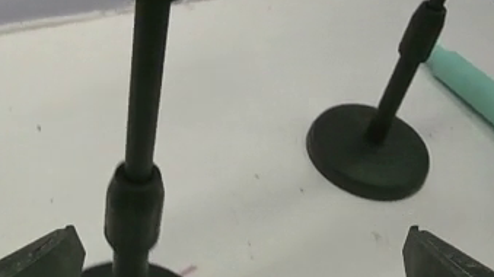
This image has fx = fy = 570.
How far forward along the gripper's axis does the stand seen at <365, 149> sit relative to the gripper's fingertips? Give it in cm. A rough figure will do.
Around 25 centimetres

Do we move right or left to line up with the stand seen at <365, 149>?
Right

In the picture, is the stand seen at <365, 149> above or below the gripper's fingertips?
Above

